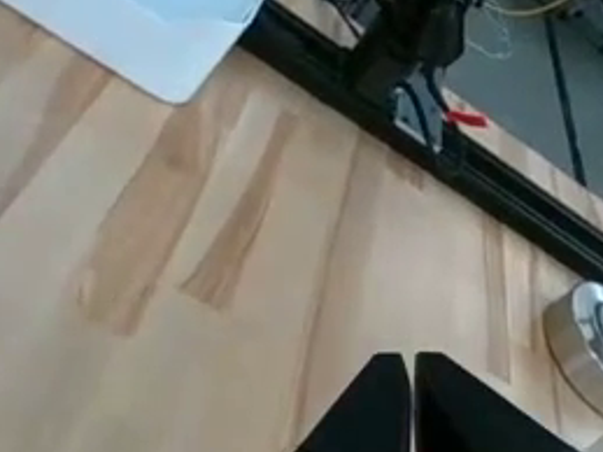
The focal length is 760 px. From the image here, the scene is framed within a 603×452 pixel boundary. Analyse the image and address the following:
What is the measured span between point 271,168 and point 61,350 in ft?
0.767

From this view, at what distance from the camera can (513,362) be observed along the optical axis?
567 millimetres

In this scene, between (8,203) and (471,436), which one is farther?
(8,203)

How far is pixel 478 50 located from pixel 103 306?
313.0cm

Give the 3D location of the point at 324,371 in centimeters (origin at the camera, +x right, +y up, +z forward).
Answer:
(1.5, -8.7, 45.2)

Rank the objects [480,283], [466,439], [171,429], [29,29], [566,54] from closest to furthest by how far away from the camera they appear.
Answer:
[466,439], [171,429], [29,29], [480,283], [566,54]

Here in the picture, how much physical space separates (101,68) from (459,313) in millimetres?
309

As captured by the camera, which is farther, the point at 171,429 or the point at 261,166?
the point at 261,166

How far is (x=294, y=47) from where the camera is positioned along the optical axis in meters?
0.650

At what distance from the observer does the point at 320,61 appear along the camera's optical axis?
0.667 m

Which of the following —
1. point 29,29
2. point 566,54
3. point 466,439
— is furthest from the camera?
point 566,54

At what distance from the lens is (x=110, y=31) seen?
0.507 m

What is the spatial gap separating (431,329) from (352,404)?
46.4cm

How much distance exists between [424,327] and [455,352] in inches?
1.12

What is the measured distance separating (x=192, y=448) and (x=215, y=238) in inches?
5.75

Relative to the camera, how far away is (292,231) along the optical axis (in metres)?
0.522

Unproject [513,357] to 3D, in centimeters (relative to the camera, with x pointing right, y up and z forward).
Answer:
(16.3, -10.1, 57.1)

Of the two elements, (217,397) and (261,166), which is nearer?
(217,397)

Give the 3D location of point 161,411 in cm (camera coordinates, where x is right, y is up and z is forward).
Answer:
(-6.8, -9.1, 37.5)

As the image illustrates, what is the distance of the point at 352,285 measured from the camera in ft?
1.710

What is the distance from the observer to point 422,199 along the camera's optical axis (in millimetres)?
649

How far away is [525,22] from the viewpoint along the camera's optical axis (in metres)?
3.903

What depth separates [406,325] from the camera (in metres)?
0.525
